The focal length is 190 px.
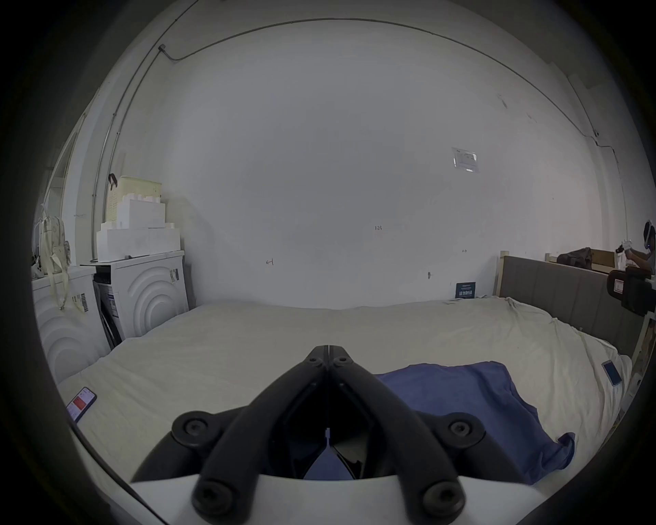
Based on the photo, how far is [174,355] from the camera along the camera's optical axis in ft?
1.607

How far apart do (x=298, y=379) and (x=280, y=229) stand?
110.7 cm

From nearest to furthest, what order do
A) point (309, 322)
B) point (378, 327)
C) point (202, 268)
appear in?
1. point (378, 327)
2. point (309, 322)
3. point (202, 268)

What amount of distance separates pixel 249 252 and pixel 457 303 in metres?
1.320

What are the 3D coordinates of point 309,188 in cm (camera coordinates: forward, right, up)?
(108.0, -11.5, 43.8)

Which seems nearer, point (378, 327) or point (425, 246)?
point (378, 327)

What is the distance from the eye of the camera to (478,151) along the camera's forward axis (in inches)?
38.87

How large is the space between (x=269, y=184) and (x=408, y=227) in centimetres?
88.1

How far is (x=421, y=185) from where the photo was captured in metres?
1.051

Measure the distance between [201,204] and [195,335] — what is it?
90.1 centimetres

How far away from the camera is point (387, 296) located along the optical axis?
1.139 metres

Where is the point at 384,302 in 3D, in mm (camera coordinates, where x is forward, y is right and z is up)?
(1144, 342, -240)

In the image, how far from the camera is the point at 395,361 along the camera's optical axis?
55.4cm

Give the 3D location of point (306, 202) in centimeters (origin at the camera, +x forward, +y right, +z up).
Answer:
(109.2, -12.7, 35.2)

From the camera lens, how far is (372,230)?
3.602 ft

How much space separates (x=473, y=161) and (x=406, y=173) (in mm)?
588

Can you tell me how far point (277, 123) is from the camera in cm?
102.5

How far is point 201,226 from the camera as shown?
113.4 cm

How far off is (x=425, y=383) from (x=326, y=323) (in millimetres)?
555

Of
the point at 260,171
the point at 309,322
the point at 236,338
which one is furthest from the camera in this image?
the point at 260,171

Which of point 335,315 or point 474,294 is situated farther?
point 474,294

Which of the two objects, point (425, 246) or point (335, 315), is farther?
point (425, 246)

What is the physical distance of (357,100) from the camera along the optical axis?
983 millimetres
